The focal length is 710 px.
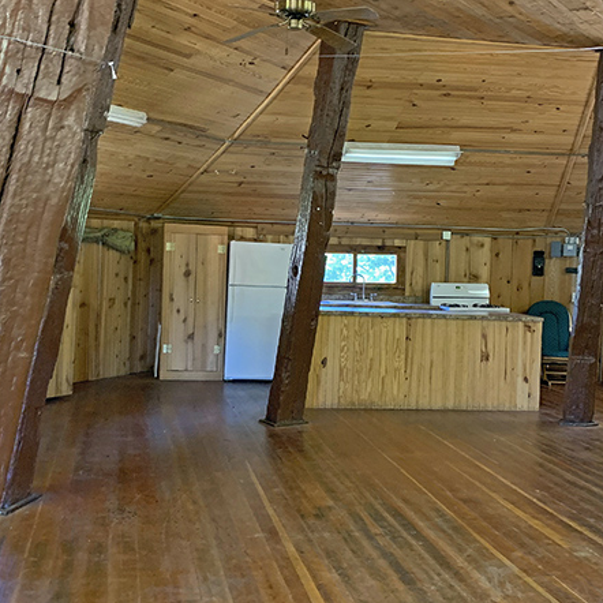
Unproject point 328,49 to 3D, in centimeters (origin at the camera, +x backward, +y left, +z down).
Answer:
(-532, -20, -192)

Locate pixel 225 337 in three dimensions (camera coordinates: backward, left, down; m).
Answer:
(-7.63, 0.82, 0.39)

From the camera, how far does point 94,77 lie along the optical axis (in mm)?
1548

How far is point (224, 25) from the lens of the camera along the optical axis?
5.01 m

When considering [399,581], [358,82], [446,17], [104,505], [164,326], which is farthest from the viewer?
[164,326]

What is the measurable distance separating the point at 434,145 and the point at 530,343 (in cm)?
210

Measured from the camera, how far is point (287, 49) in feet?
18.2

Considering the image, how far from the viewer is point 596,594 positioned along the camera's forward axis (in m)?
3.07

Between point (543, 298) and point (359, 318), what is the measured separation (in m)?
3.46

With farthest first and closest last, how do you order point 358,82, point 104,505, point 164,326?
point 164,326
point 358,82
point 104,505

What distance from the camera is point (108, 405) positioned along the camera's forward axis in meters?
6.30

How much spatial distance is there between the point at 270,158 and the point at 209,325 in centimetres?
193

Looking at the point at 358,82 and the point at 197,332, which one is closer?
the point at 358,82

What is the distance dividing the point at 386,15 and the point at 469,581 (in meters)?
3.79

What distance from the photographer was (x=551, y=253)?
870 cm

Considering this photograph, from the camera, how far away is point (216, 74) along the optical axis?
223 inches

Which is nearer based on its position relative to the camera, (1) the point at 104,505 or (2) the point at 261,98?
(1) the point at 104,505

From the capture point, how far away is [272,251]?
7.50 m

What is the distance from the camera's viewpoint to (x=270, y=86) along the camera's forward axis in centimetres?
606

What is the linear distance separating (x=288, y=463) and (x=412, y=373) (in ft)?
7.45

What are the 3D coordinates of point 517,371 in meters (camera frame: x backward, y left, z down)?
(-6.79, -2.06, 0.67)

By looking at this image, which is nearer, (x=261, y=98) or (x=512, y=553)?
(x=512, y=553)

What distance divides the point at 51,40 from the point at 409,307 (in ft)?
20.3
